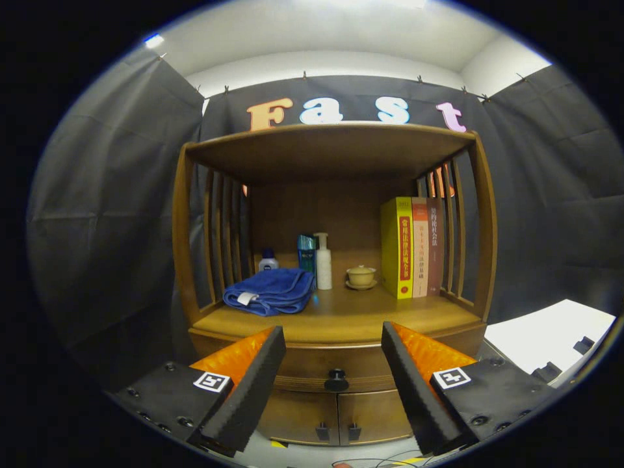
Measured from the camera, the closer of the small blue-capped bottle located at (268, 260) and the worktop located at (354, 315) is the worktop.
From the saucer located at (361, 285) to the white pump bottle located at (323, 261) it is 13 cm.
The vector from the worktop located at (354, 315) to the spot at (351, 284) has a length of 19 cm.
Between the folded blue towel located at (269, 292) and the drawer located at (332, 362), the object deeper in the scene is the folded blue towel.
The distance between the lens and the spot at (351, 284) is 57 cm.
